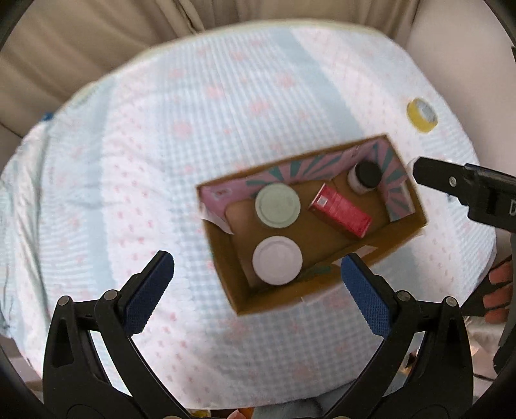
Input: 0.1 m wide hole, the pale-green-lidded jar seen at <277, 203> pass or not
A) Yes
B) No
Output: A
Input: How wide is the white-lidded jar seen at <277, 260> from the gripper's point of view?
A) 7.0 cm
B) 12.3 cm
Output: A
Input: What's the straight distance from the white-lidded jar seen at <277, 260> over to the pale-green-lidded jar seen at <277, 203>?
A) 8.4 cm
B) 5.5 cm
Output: A
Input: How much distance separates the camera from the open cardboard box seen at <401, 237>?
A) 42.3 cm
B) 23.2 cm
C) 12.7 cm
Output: B
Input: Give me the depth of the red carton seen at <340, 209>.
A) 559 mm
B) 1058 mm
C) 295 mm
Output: C
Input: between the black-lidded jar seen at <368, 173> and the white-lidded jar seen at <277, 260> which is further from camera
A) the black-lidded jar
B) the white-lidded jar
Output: A
